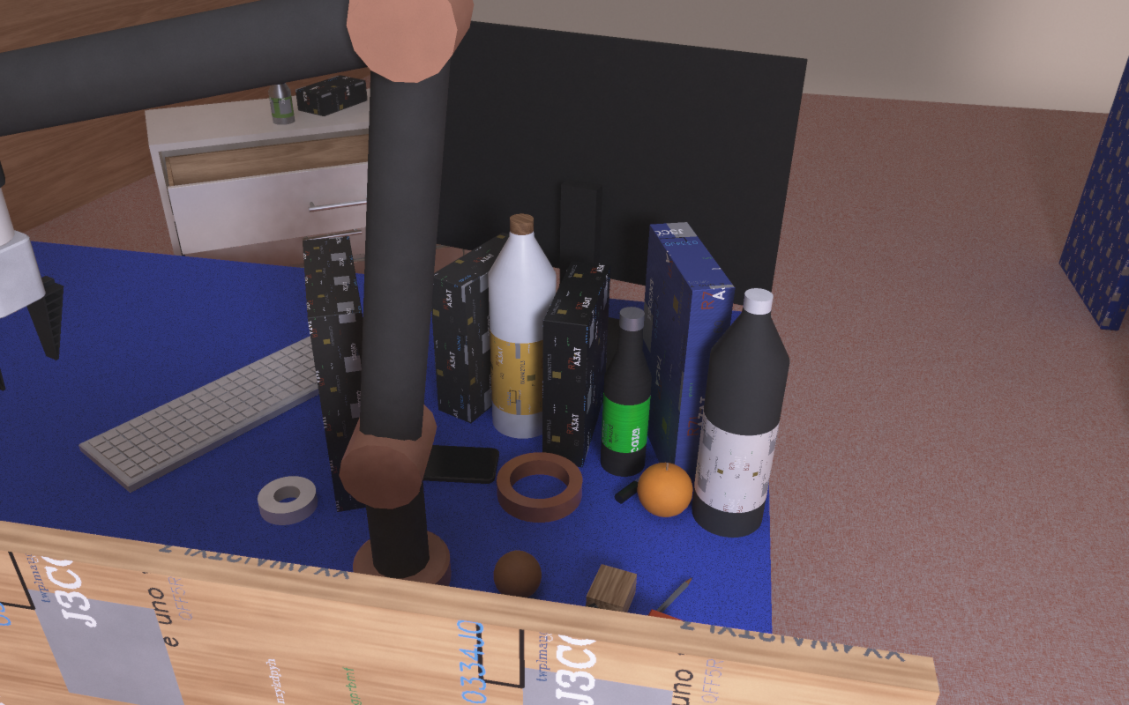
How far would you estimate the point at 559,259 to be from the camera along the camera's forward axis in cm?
141.9

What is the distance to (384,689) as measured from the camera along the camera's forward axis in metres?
0.484

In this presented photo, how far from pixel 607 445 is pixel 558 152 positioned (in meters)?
0.440

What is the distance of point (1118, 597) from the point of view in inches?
77.89

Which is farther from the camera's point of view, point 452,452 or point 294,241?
point 294,241

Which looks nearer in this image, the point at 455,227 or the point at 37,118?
the point at 37,118

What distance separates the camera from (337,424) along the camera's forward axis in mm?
1068

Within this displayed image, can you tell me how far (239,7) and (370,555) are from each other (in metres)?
0.590

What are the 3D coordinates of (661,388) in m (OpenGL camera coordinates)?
(0.126, -0.046, -1.184)

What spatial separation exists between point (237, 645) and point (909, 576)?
1.828 meters

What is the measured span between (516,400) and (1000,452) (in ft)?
5.554

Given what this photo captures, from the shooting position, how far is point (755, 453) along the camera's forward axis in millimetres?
1043

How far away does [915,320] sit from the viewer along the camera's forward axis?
9.813 feet

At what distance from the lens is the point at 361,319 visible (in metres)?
1.006

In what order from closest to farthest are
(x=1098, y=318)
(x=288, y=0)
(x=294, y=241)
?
(x=288, y=0)
(x=294, y=241)
(x=1098, y=318)

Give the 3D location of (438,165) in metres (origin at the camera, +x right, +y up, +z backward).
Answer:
(-0.105, 0.157, -0.766)

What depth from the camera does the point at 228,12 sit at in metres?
0.703
